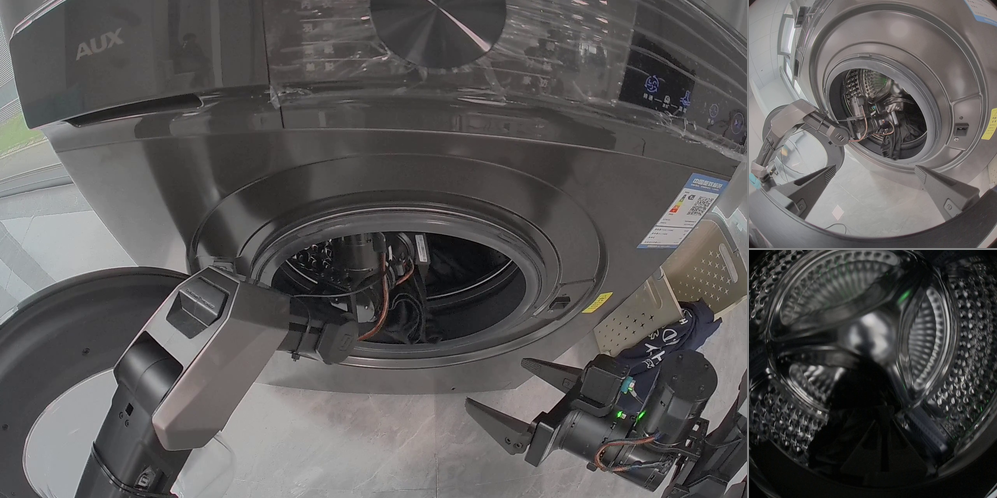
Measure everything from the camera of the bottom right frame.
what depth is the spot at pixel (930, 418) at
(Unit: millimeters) Looks like 193 mm.
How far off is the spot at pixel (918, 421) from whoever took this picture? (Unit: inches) Its depth is about 7.4 in.
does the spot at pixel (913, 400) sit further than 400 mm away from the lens no
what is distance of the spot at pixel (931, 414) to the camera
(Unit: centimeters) Looks like 20.5 cm.
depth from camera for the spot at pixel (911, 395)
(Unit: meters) Estimated at 0.229 m.
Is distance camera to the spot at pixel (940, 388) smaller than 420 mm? yes
